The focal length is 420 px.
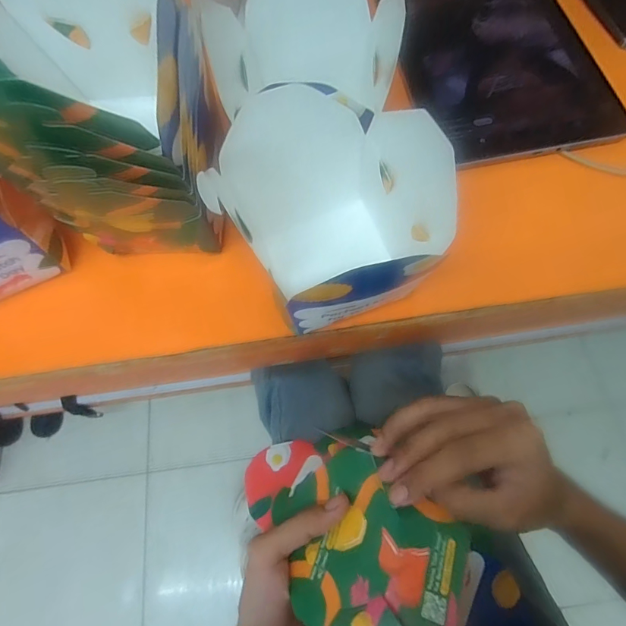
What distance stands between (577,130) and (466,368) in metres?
0.78

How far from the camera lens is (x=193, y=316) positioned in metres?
0.48

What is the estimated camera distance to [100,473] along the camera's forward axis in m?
1.08

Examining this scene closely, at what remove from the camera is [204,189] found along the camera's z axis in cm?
26.2

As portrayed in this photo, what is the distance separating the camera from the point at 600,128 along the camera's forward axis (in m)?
0.34

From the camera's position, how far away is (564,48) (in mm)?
372

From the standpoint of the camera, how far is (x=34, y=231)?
11.38 inches

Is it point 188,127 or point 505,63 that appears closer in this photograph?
point 188,127

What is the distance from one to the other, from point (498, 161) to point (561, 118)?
64 millimetres

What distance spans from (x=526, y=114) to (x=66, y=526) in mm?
1251

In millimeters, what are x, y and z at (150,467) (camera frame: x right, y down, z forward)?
(-409, 388, 1081)

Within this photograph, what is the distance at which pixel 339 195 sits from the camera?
0.30 m

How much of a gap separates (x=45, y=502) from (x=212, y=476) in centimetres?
41.5

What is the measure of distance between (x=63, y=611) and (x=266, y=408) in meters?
0.84

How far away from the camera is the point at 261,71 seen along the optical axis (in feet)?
1.11

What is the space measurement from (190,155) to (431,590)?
10.59 inches

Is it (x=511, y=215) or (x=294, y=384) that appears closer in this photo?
(x=511, y=215)

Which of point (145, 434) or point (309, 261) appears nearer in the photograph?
point (309, 261)

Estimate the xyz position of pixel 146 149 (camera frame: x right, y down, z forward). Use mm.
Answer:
(-81, -80, 204)

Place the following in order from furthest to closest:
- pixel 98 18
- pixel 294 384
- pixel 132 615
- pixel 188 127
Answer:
1. pixel 132 615
2. pixel 294 384
3. pixel 98 18
4. pixel 188 127

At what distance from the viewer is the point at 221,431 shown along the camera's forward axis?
1.08 m

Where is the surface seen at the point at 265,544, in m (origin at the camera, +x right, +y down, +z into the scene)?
(-0.028, 0.139, 0.258)

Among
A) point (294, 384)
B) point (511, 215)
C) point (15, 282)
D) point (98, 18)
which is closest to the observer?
point (98, 18)
